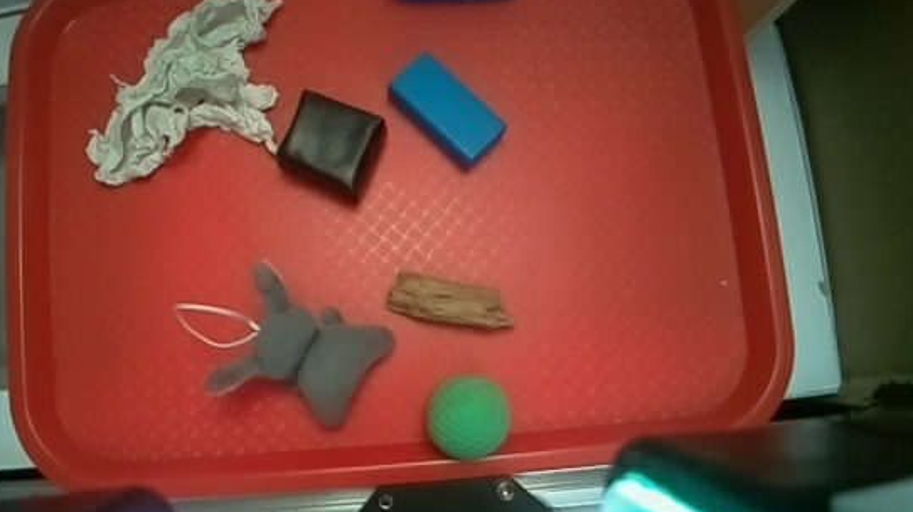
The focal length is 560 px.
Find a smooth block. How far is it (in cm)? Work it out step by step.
Location: (447, 108)
Edges: (404, 70), (489, 149)
Span in the image = √((489 − 404)² + (149 − 70)²) = 116 px
Physical span ≈ 6.2 cm
Distance from the camera = focal length × physical span ÷ span in the image = 560 × 6.2 ÷ 116 = 29.9 cm
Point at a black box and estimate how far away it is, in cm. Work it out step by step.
Location: (334, 147)
Edges: (289, 127), (373, 162)
Span in the image = √((373 − 289)² + (162 − 127)²) = 91 px
Physical span ≈ 4.6 cm
Distance from the camera = focal length × physical span ÷ span in the image = 560 × 4.6 ÷ 91 = 28.3 cm
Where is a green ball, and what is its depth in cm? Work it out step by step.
Location: (470, 418)
Edges: (427, 417), (511, 417)
Span in the image = 511 − 427 = 84 px
Physical span ≈ 4.1 cm
Distance from the camera = focal length × physical span ÷ span in the image = 560 × 4.1 ÷ 84 = 27.3 cm
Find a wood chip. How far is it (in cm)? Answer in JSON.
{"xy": [450, 300], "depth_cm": 28.3}
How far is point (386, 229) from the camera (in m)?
0.30
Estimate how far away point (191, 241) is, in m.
0.30
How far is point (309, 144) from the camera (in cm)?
28.0
